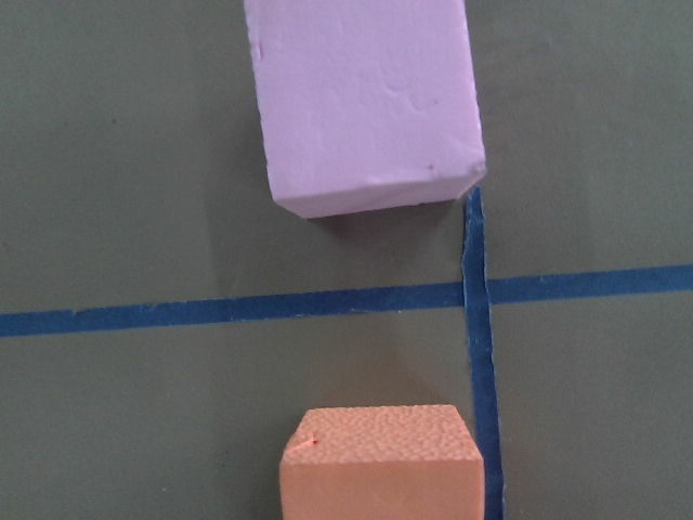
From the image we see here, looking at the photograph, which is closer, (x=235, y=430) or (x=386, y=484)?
(x=386, y=484)

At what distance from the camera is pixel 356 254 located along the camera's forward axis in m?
0.203

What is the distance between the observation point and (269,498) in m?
0.204

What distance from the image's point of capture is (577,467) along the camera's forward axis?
19.7cm

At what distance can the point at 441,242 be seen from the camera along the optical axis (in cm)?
20.1

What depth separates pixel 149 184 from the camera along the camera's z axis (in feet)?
0.684

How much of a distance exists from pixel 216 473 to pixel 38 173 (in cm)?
14.6

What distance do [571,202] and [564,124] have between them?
3.1cm

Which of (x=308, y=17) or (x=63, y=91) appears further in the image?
(x=63, y=91)

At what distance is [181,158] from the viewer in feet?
0.682

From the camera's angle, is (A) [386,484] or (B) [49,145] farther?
(B) [49,145]

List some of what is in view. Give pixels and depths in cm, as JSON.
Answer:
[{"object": "pink block", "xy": [363, 102], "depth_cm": 14.3}, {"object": "orange block", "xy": [379, 467], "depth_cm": 13.8}]

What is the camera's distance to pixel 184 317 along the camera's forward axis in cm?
20.7

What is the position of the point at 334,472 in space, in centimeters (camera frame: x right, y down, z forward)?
(-0.4, 5.8, 13.9)

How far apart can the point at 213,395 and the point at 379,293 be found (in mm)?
80

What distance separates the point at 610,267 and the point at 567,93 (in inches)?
2.76

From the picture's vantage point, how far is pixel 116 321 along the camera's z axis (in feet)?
0.685

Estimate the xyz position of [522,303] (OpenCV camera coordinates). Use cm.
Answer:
(6.9, 1.6, 19.8)
